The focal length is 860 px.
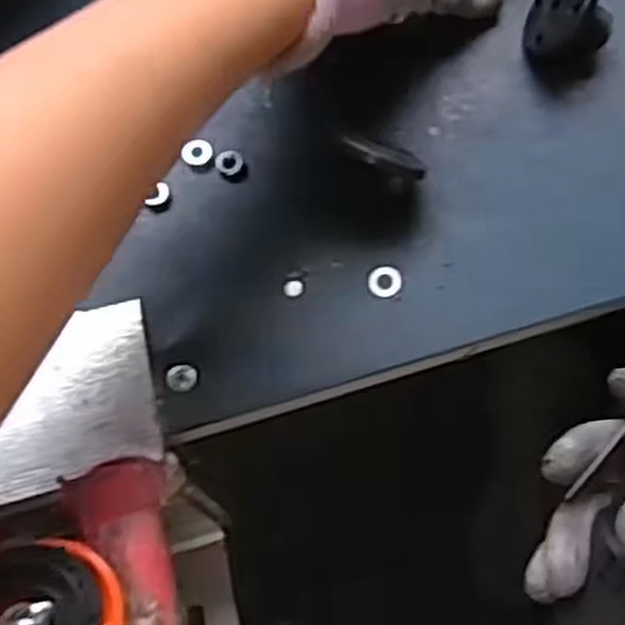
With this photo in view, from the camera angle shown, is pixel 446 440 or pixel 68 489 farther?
pixel 446 440

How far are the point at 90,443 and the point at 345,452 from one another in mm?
507

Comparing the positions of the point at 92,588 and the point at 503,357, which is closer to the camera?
the point at 92,588

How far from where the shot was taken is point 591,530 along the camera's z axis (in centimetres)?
34.3

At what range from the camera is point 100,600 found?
0.278 meters

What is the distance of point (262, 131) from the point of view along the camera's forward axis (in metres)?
0.359

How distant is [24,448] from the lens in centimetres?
32.4

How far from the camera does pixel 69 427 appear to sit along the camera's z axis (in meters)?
0.325

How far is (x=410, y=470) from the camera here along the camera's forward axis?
81.3 cm

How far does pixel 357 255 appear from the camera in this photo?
1.119 feet

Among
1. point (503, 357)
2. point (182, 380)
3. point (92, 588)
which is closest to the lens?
point (92, 588)

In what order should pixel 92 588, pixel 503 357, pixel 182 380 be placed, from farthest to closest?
pixel 503 357 > pixel 182 380 > pixel 92 588

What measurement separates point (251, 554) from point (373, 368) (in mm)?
505

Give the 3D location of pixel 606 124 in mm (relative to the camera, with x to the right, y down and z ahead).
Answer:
(127, -81, 348)

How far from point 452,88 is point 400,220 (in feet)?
0.216

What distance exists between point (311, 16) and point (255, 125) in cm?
8.3

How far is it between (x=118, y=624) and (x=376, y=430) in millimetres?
549

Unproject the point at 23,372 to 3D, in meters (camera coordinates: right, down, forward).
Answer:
(-0.076, 0.014, 0.255)

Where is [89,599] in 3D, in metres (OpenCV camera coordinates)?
(-0.061, 0.081, 0.278)

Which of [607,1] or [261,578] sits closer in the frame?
[607,1]

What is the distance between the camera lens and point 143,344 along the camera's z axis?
0.335m

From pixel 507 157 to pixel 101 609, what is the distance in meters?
0.216

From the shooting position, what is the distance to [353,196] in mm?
346
